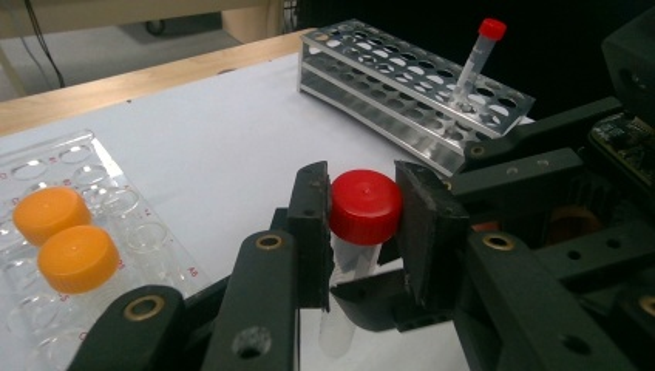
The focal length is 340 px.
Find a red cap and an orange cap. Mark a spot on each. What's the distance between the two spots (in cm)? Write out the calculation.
Red cap: pixel (366, 201), depth ≈ 9.6 cm
Orange cap: pixel (78, 258), depth ≈ 10.8 cm
Offset in the image plane ≈ 9.4 cm
Depth offset = 10.8 − 9.6 = 1.2 cm
Straight-line distance = √(offset in the image plane² + depth offset²) = √(9.4² + 1.2²) = 9.5 cm
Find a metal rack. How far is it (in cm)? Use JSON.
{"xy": [388, 81], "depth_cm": 33.6}
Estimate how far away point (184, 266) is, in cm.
16.6
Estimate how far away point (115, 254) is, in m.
0.117
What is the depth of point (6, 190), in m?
0.184
